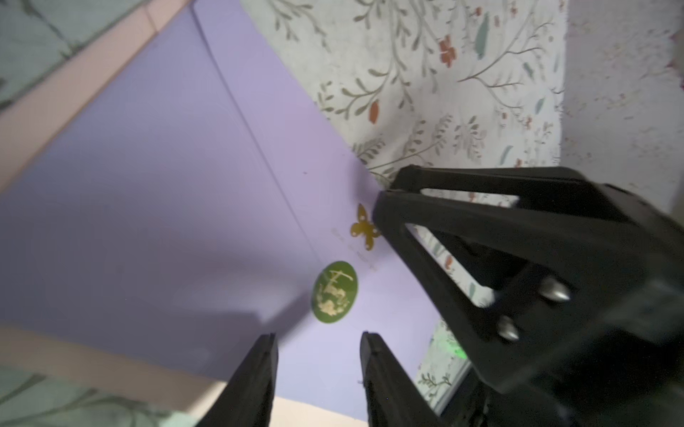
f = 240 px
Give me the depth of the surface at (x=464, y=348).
Around 0.096 m.
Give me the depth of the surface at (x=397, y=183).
Around 0.140 m.
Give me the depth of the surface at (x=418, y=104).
Around 0.146 m.
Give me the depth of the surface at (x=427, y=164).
Around 0.160 m.
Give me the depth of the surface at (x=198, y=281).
Around 0.081 m.
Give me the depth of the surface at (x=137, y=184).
Around 0.070 m.
